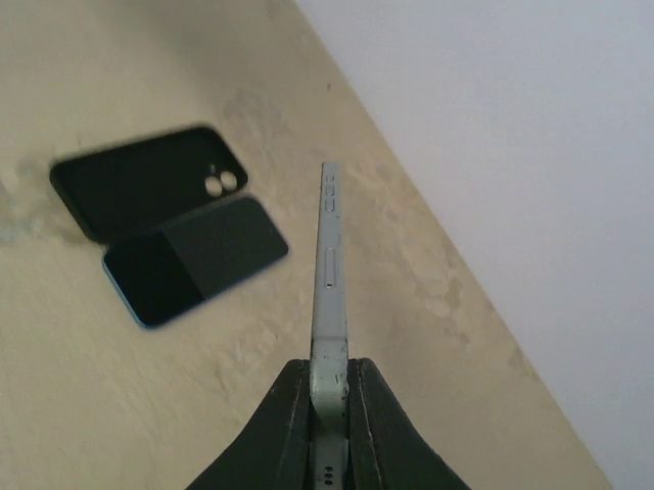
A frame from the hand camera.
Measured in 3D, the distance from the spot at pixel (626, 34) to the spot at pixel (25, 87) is 19.9 inches.
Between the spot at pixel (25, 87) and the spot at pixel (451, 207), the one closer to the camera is the spot at pixel (25, 87).
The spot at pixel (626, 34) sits 13.6 inches from the camera.
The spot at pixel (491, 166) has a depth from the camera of 18.5 inches.
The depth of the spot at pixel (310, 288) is 15.1 inches.
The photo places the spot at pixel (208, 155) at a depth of 14.9 inches.
